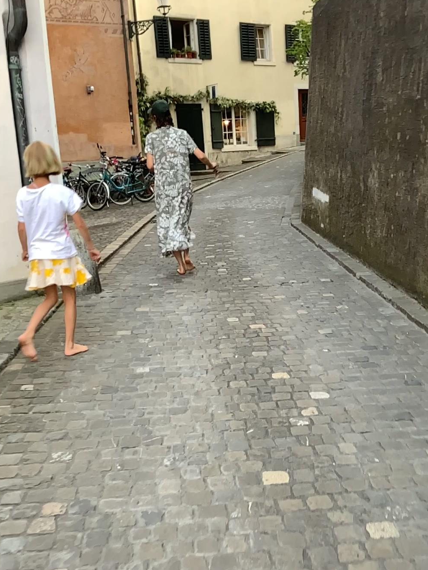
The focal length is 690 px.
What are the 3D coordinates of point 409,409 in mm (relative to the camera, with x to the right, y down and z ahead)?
(955, 612, 3329)

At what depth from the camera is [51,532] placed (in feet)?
7.92

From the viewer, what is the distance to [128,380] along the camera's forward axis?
3.82 metres

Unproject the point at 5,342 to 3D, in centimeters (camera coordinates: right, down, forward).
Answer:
(-133, 37, 443)

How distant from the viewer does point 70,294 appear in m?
4.21

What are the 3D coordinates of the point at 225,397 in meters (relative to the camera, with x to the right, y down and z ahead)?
(0.06, 0.58, 3.56)

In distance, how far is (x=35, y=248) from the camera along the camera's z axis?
4.09 meters

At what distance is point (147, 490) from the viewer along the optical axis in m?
2.67

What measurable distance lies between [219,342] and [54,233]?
1.22m

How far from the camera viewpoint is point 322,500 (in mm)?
2548

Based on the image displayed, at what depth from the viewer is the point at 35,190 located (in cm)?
411

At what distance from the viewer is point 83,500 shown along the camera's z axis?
262 centimetres

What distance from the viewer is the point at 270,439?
307 centimetres

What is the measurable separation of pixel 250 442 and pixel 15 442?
41.8 inches
